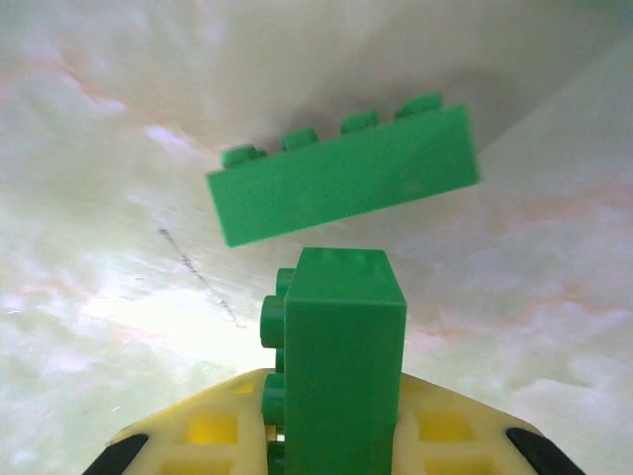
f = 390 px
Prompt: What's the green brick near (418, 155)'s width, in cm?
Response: approximately 1.8 cm

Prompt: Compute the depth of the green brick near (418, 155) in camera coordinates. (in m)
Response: approximately 0.090 m

